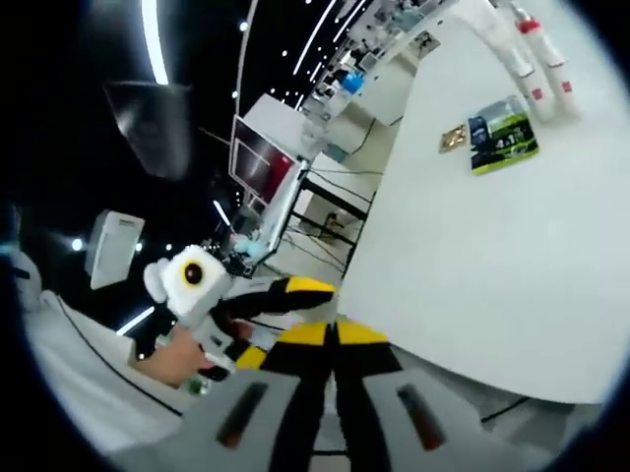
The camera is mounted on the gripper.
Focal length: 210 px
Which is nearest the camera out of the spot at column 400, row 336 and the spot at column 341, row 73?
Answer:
The spot at column 400, row 336.
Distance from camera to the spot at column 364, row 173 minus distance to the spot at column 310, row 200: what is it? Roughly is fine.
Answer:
97 centimetres.
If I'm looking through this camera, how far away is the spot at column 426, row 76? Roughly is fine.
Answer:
55 centimetres.
